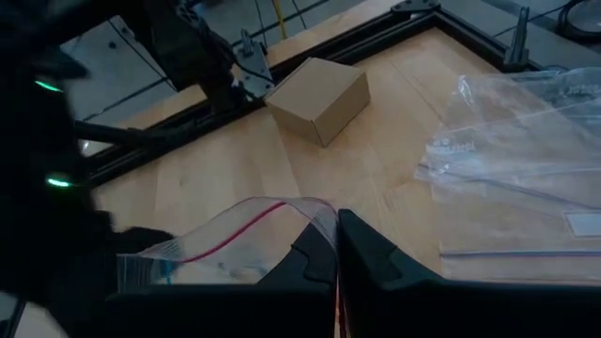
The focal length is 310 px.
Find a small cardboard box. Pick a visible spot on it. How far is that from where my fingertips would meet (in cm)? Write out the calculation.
Where the fingertips would meet: pixel (332, 222), depth ≈ 10.9 cm
Small cardboard box: pixel (319, 99), depth ≈ 39.8 cm
Forward = object depth - fingertip depth = 39.8 - 10.9 = 28.9 cm
Right of the fingertips ≈ 1.1 cm
Down from the fingertips ≈ -11.1 cm
Total distance = sqrt(forward^2 + right^2 + down^2) = sqrt(28.9^2 + 1.1^2 + (-11.1)^2) = 31.0 cm
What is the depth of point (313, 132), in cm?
39.7
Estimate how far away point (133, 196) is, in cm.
49.3
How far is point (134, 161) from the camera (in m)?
0.532
